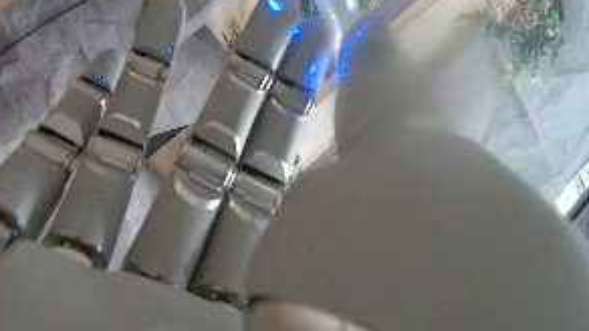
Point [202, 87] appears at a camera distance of 58cm.
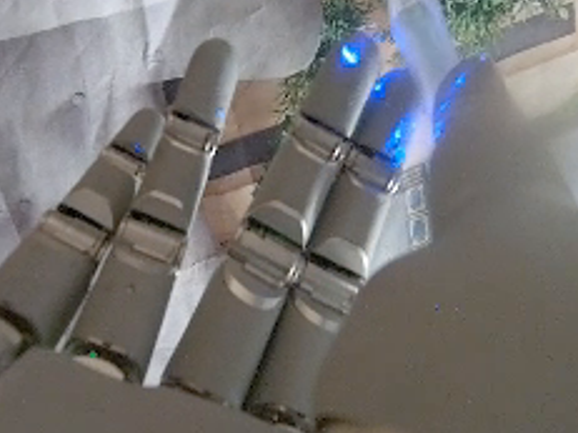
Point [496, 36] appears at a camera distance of 65cm.
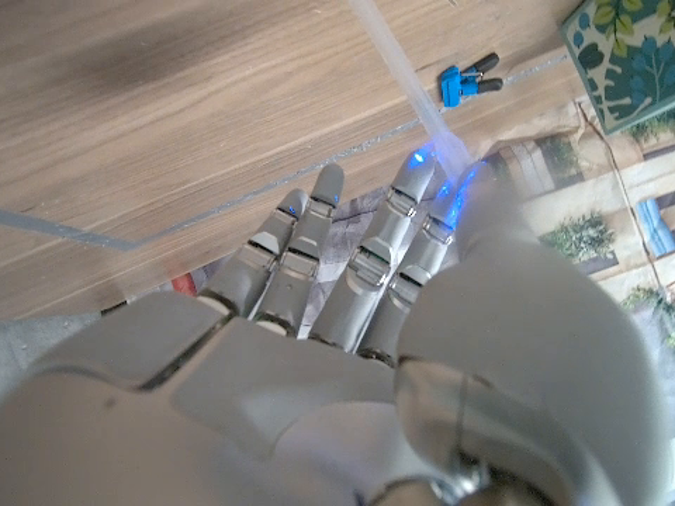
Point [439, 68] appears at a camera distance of 33cm.
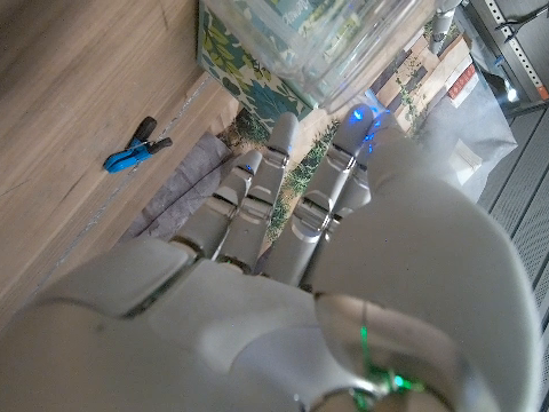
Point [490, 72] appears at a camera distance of 179cm.
